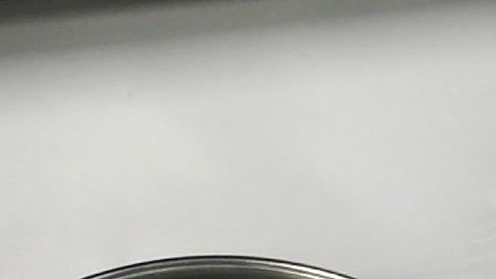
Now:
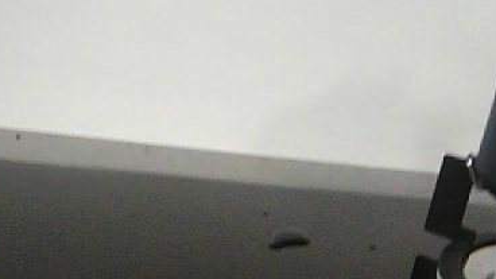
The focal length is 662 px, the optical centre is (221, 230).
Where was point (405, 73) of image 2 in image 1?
[323, 261]
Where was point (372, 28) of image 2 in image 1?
[279, 234]
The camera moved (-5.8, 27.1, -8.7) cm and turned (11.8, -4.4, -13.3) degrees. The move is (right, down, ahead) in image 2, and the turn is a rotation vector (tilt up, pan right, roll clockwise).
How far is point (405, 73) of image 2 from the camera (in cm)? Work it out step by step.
Match in image 1: (323, 261)
Lens distortion: small
Corrected for the turn = (323, 261) rotated by (-11.8, 4.4, 13.3) degrees = (353, 432)
Shift in y = 432 - 73 = 359 px
Pixels from centre = 432 - 230 = 202 px
Depth = (focal length * move down - pixels from centre * move ahead) / shift = (662 * 27.1 - 202 * (-8.7)) / 359 = (17940.2 - (-1757.4)) / 359 = 19697.6 / 359 = 54.9 cm
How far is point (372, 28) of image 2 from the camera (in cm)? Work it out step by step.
Match in image 1: (279, 234)
Lens distortion: small
Corrected for the turn = (279, 234) rotated by (-11.8, 4.4, 13.3) degrees = (314, 392)
Shift in y = 392 - 28 = 364 px
Pixels from centre = 392 - 230 = 162 px
Depth = (focal length * move down - pixels from centre * move ahead) / shift = (662 * 27.1 - 162 * (-8.7)) / 364 = (17940.2 - (-1409.4)) / 364 = 19349.6 / 364 = 53.2 cm
